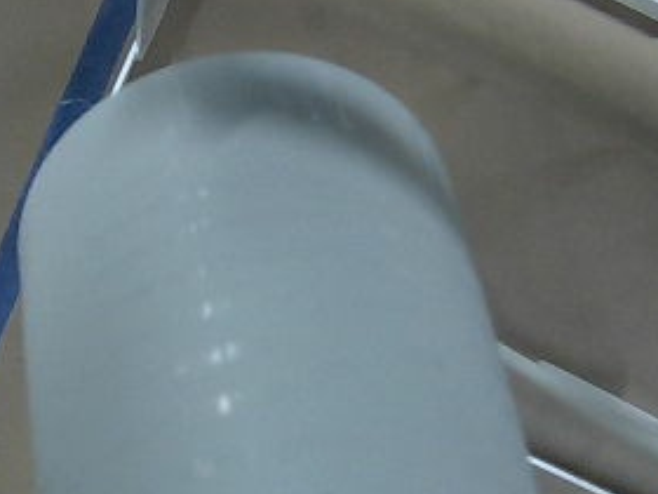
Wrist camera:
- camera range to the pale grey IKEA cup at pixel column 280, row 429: 0.120 metres.
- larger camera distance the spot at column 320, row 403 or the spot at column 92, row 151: The spot at column 92, row 151.
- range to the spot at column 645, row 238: 0.325 metres.
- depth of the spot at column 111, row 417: 0.129 metres.
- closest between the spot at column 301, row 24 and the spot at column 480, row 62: The spot at column 480, row 62.
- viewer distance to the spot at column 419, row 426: 0.124 metres.
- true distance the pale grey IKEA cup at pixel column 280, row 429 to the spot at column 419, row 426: 0.016 metres.
